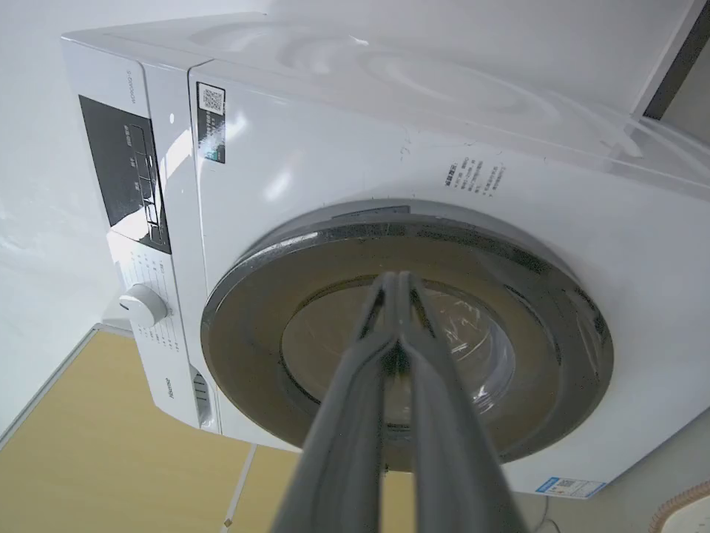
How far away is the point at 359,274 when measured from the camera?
35.5cm

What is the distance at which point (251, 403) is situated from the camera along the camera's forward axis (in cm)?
51.8

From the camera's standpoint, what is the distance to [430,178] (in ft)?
1.020

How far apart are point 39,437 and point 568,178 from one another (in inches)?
60.67

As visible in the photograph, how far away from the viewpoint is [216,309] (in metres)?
0.406

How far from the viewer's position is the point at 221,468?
1119 millimetres

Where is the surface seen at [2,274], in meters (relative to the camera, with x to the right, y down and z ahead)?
(-1.223, 0.027, 1.340)

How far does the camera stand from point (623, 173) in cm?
29.0

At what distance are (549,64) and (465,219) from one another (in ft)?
1.881

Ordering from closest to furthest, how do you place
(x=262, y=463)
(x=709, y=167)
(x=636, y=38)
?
1. (x=709, y=167)
2. (x=636, y=38)
3. (x=262, y=463)

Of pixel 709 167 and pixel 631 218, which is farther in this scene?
pixel 709 167

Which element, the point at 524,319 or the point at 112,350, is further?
the point at 112,350

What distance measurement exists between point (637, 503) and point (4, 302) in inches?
79.01

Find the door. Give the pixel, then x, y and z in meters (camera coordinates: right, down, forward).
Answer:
[253, 332], at (-0.116, 0.077, 0.438)

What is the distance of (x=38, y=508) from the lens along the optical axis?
1032 millimetres

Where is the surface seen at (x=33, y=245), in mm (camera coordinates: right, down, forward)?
(-1020, -67, 1229)

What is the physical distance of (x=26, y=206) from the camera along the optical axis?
44.51 inches

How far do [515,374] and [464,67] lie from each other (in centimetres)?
53.9
